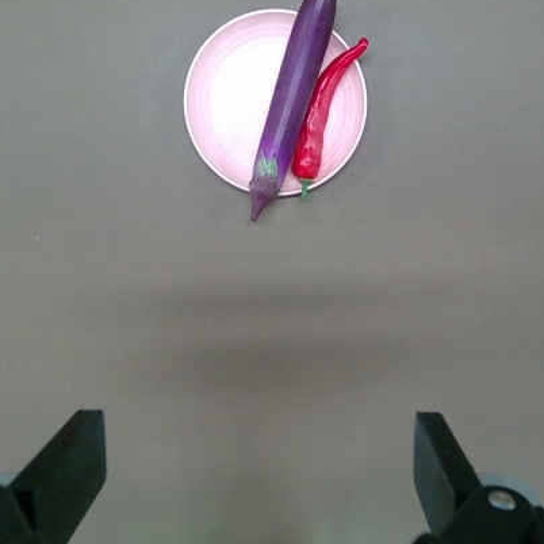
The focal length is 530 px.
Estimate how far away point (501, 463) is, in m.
0.65
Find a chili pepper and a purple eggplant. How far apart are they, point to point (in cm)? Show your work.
Chili pepper: pixel (310, 141), depth ≈ 56.0 cm
Purple eggplant: pixel (313, 23), depth ≈ 52.0 cm
Difference across the image ≈ 11.1 cm
Depth difference = 56.0 - 52.0 = 4.0 cm
Straight-line distance = sqrt(difference across the image^2 + depth difference^2) = sqrt(11.1^2 + 4.0^2) = 11.8 cm
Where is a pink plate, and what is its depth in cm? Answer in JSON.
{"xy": [234, 66], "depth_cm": 58.0}
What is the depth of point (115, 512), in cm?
64.7
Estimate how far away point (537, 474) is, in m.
0.65
